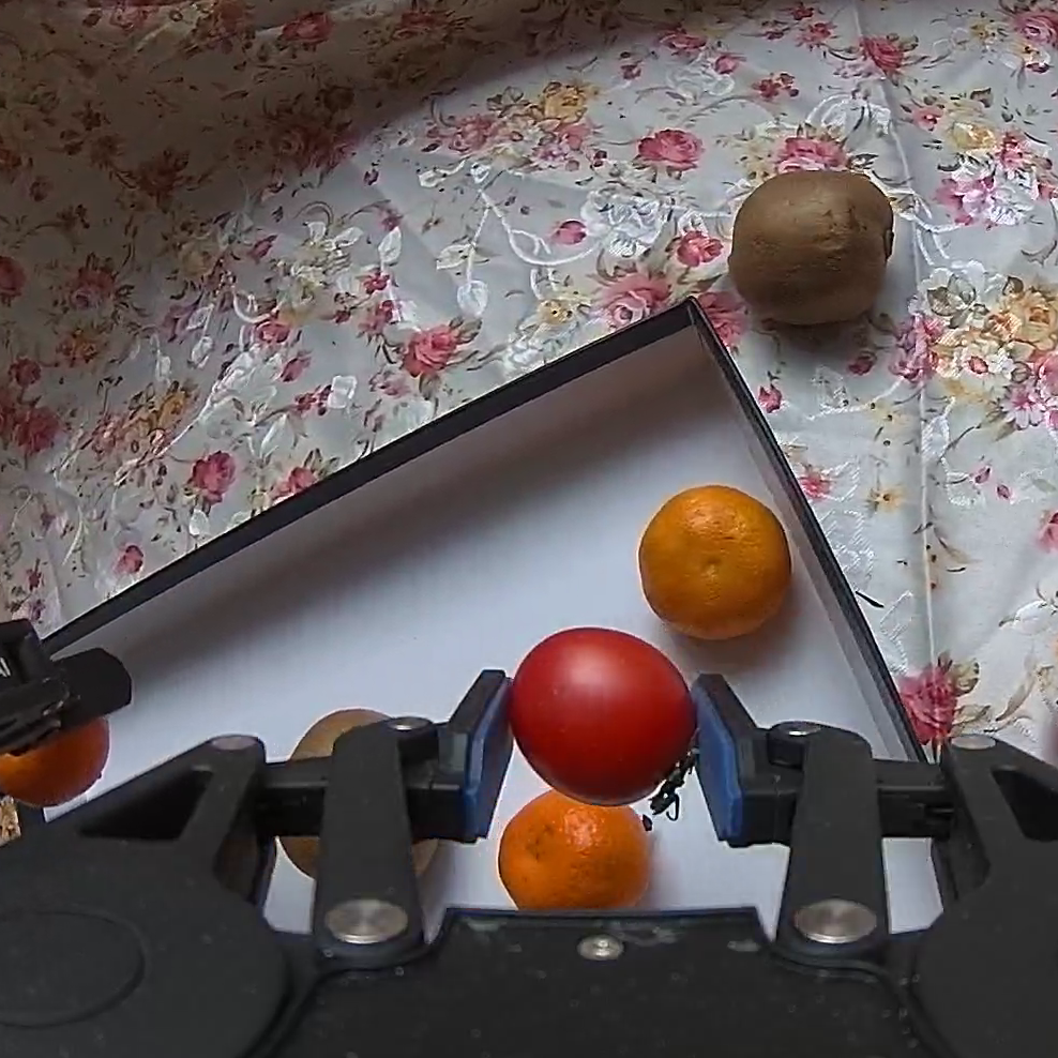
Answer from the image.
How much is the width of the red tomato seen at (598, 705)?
3 cm.
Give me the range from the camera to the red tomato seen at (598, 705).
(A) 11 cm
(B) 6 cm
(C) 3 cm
A
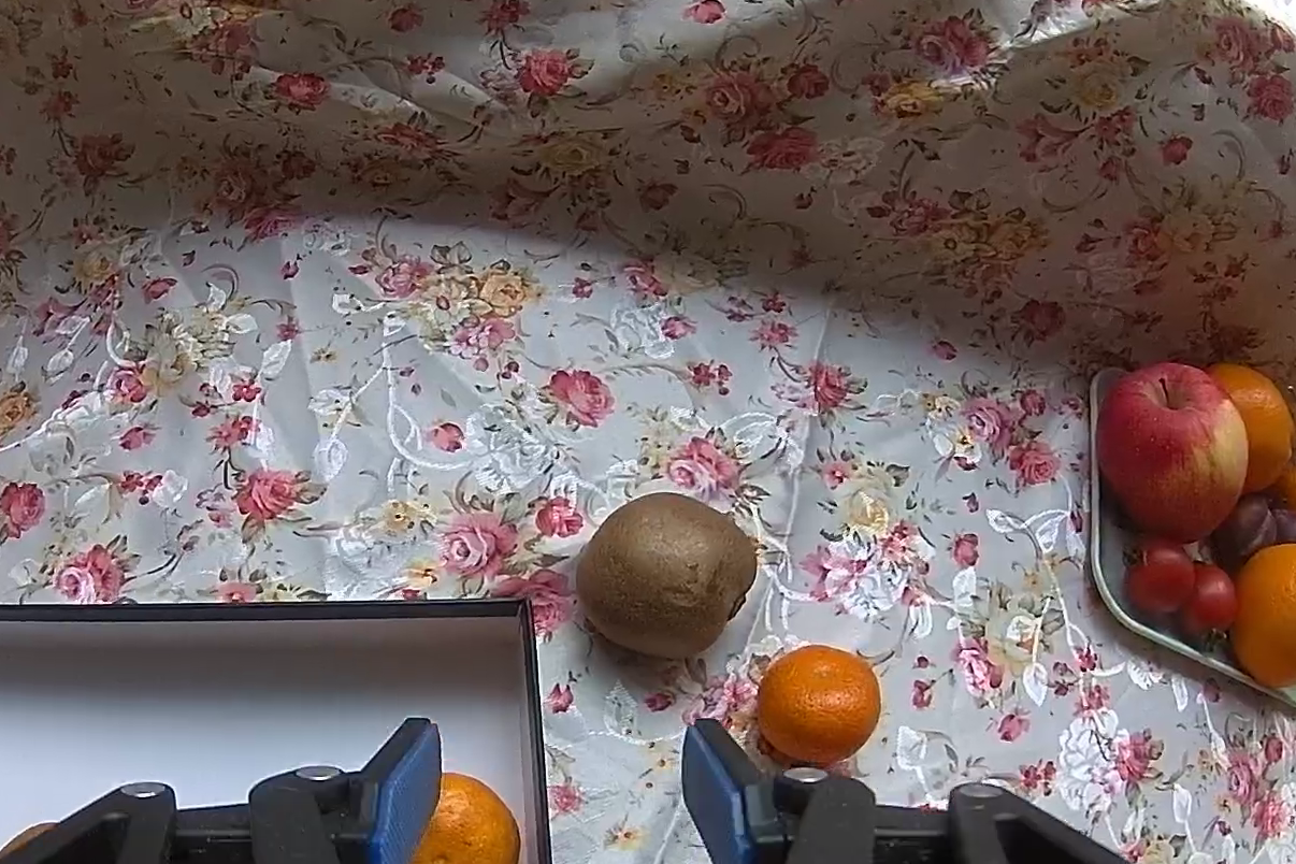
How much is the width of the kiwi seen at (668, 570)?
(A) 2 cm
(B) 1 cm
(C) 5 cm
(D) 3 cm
C
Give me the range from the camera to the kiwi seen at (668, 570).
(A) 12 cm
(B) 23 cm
B
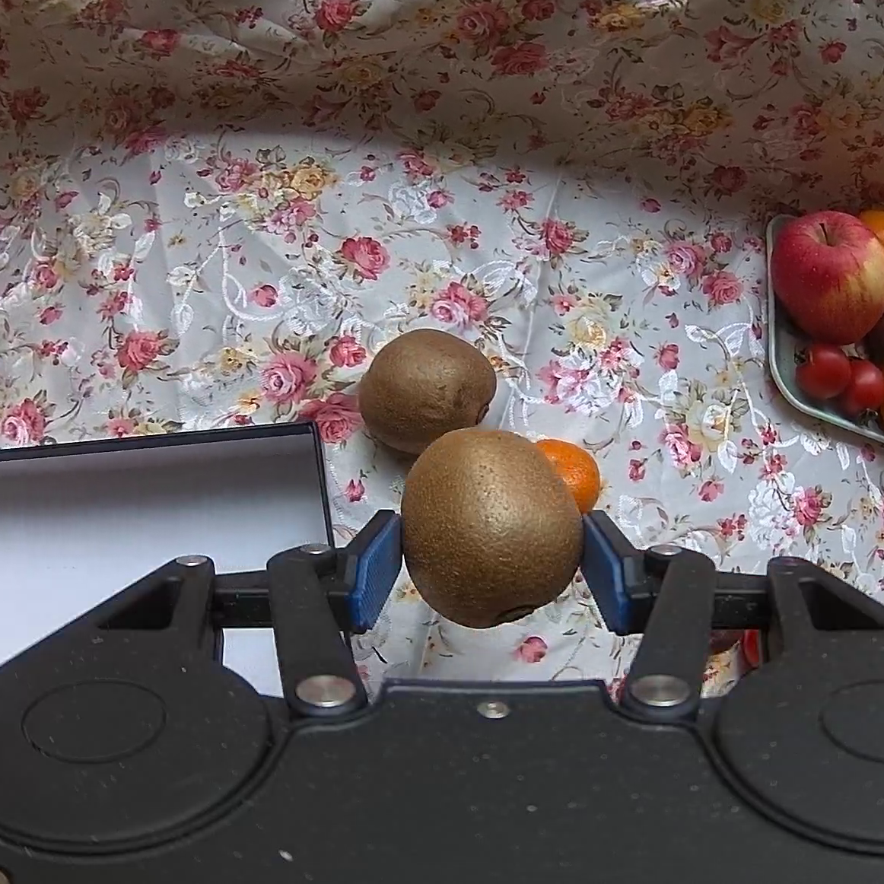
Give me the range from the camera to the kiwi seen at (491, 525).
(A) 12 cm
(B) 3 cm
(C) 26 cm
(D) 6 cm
A
